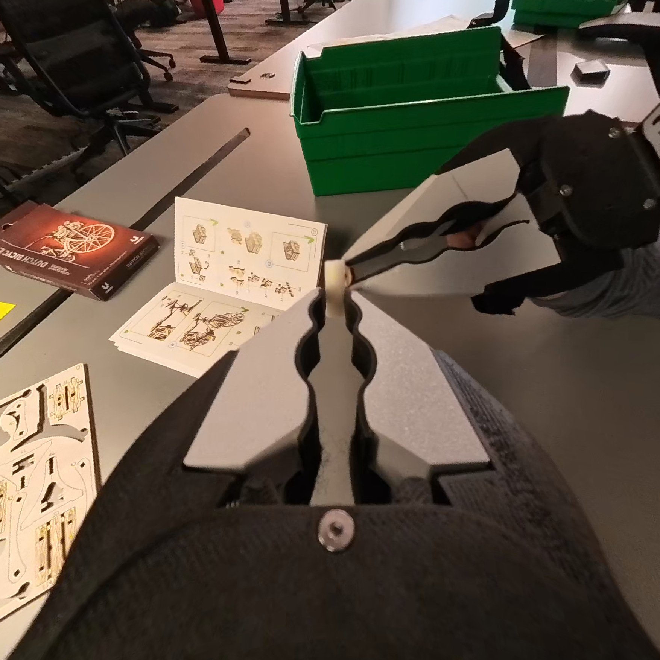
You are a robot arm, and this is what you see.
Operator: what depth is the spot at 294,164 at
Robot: Approx. 44.7 cm
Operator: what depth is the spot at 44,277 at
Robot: Approx. 33.9 cm
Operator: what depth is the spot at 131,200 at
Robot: Approx. 43.6 cm
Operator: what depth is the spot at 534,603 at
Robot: Approx. 4.3 cm
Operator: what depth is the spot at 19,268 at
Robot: Approx. 35.1 cm
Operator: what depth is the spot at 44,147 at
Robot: Approx. 218.5 cm
